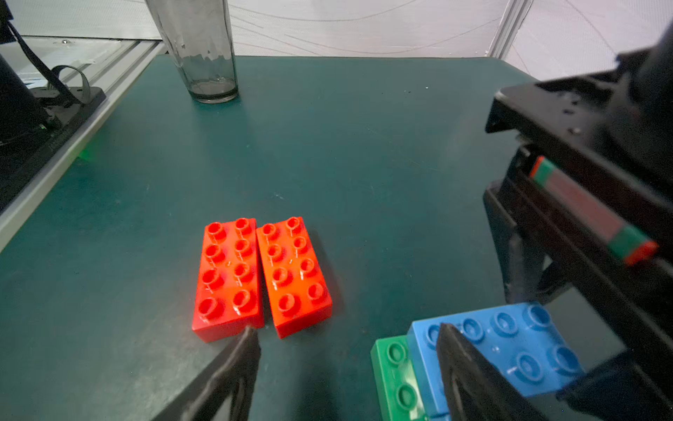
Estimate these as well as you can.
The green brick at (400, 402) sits four centimetres from the gripper's fingertips.
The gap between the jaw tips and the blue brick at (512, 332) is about eight centimetres.
